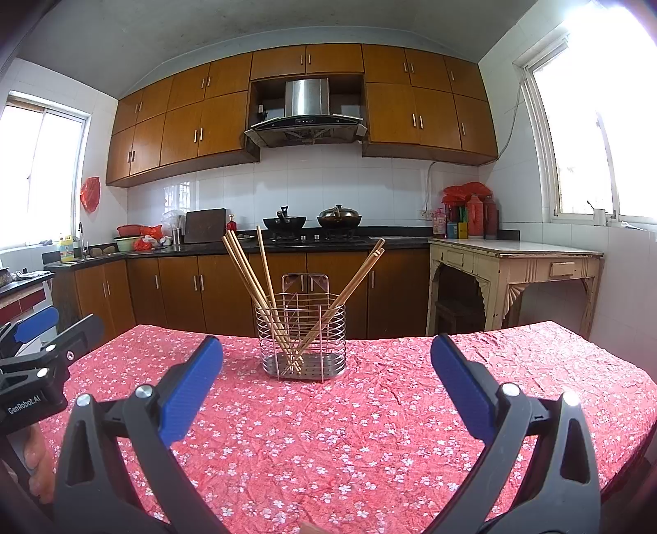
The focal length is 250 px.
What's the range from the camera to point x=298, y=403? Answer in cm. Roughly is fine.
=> I'd estimate 33 cm.
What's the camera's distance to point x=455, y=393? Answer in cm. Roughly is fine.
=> About 8 cm.
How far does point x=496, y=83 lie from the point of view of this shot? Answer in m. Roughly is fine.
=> I'd say 1.28 m.
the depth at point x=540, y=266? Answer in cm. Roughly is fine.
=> It's 70 cm away.
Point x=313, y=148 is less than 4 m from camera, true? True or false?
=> True
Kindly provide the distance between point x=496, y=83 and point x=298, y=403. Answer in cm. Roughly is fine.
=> It comes to 241 cm.
